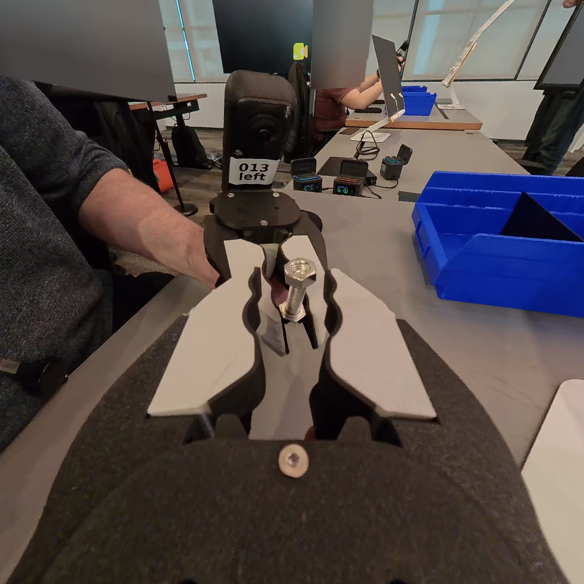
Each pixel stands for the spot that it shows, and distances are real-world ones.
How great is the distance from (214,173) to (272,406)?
3407 mm

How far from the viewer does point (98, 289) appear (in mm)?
312

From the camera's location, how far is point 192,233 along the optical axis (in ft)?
1.00

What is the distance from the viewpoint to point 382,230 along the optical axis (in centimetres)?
46.2

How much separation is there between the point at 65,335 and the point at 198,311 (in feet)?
0.81

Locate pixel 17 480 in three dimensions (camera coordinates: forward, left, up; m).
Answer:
(0.184, 0.206, -0.142)

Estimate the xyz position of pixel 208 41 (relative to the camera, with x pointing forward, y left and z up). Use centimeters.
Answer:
(411.3, 139.7, 421.0)

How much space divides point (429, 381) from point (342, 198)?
1.880ft

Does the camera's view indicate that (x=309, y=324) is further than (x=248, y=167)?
No

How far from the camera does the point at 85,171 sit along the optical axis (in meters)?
0.33

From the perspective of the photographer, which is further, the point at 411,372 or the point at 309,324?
the point at 309,324

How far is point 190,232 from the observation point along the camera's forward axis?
0.31 meters

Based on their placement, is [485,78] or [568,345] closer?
[568,345]

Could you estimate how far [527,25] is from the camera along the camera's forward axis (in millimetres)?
3152

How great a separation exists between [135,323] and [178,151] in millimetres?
3611

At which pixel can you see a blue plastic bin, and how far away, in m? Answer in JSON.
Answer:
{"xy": [505, 252], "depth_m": 0.253}

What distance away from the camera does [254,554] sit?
0.126ft

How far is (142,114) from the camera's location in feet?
6.47
